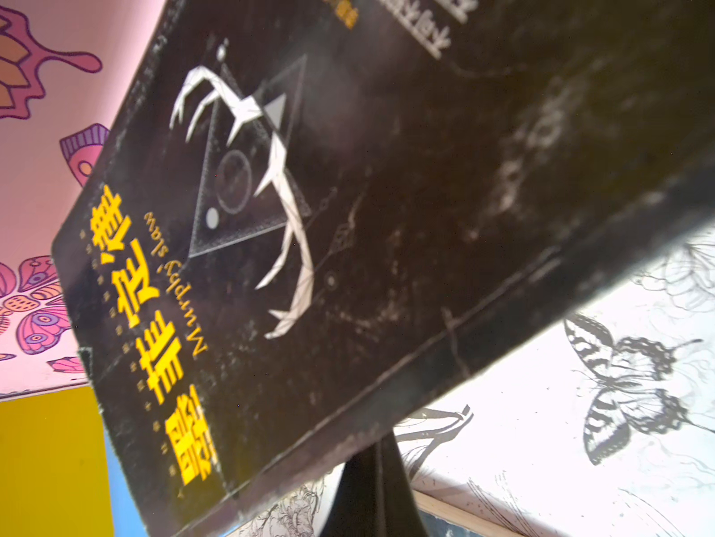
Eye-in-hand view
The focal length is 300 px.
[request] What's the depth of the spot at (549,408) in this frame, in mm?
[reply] 205
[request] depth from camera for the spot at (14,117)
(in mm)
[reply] 245
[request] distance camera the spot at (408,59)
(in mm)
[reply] 62
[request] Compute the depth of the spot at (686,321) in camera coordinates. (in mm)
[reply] 164
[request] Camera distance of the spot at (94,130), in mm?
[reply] 273
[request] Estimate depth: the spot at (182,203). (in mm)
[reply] 109
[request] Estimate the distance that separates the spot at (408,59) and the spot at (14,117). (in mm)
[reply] 339
